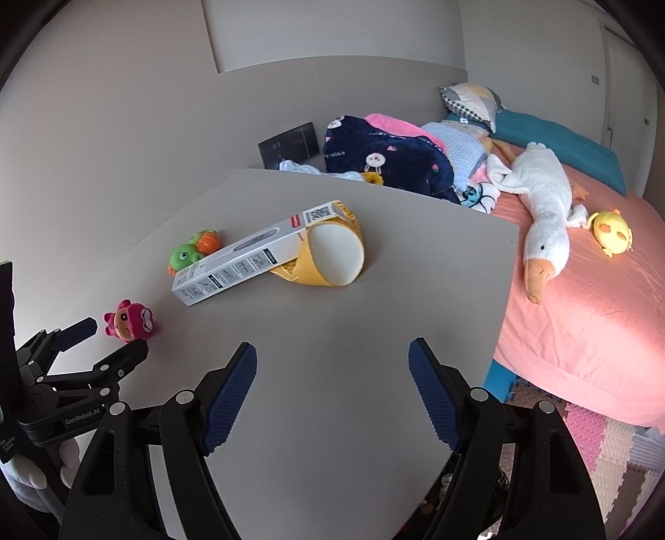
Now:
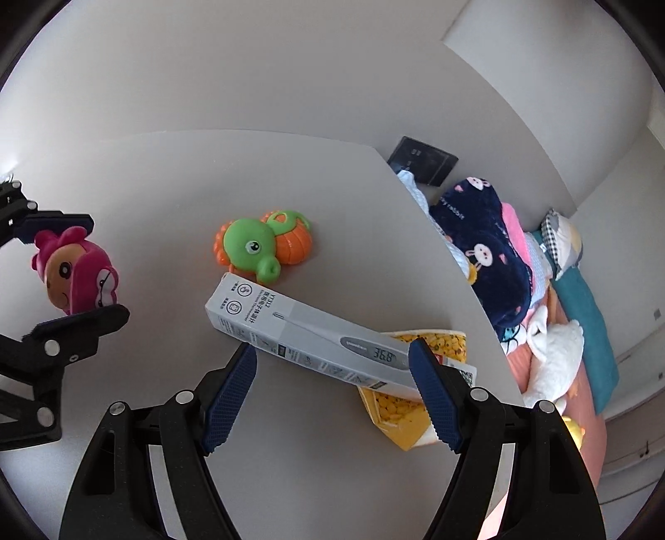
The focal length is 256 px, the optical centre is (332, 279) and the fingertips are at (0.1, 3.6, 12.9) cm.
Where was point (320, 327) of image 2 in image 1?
[222, 253]
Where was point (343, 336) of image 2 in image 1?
[234, 247]
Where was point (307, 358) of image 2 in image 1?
[225, 272]
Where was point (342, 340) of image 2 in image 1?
[234, 249]
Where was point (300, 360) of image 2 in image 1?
[227, 279]
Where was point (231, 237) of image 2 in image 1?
[172, 259]
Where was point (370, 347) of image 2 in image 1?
[249, 241]
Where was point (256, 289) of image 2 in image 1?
[190, 266]
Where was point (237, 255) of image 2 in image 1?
[177, 264]
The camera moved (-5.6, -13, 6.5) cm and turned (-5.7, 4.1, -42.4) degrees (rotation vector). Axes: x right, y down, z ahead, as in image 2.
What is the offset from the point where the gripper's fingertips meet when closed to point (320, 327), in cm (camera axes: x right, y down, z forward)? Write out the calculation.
Same point in image 1: (222, 253)
Lens distortion: small
Without the rotation = (222, 253) rotated by (5.7, -4.1, 42.4) degrees = (257, 149)
Disparity in y = 149 - 327 = -178 px
Pixels from centre = 149 - 279 = -130 px
Depth = (focal length × move down - pixels from centre × move ahead) / disparity = (256 × (-13) - (-130) × 6.5) / (-178) = (-3328 - (-845)) / (-178) = -2483 / (-178) = 13.9 cm
Right of the camera = (x - centre x) × depth / focal length = (320 - 332) × 13.9 / 256 = -0.7 cm
Down from the camera = (y - centre y) × depth / focal length = (327 - 279) × 13.9 / 256 = 2.6 cm
From the fingertips = (right, down, depth) - fingertips = (-0.7, 2.6, 13.9) - (0.1, 3.6, 12.9) = (-0.8, -1.0, 1.0) cm
Is that point where the fingertips would close? maybe
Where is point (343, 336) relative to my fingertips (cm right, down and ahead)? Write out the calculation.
Same point in image 1: (234, 247)
Lens distortion: small
Without the rotation = (234, 247) rotated by (5.7, -4.1, 42.4) degrees = (271, 154)
Disparity in y = 154 - 336 = -182 px
Pixels from centre = 154 - 279 = -125 px
Depth = (focal length × move down - pixels from centre × move ahead) / disparity = (256 × (-13) - (-125) × 6.5) / (-182) = (-3328 - (-812.5)) / (-182) = -2515.5 / (-182) = 13.8 cm
Right of the camera = (x - centre x) × depth / focal length = (343 - 332) × 13.8 / 256 = 0.6 cm
Down from the camera = (y - centre y) × depth / focal length = (336 - 279) × 13.8 / 256 = 3.1 cm
From the fingertips = (right, down, depth) - fingertips = (0.6, 3.1, 13.8) - (0.1, 3.6, 12.9) = (0.5, -0.5, 0.9) cm
Is that point where the fingertips would close? maybe
